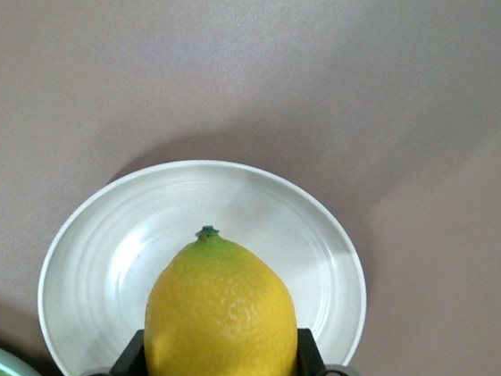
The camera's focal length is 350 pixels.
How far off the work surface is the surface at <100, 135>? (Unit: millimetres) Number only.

0

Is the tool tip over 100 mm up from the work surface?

no

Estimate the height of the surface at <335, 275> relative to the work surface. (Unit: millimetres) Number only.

17

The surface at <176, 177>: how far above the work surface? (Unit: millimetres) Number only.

17

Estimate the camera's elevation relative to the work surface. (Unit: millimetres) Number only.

210

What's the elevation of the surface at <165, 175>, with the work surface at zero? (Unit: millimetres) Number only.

20

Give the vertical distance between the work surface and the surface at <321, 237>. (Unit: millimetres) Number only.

16

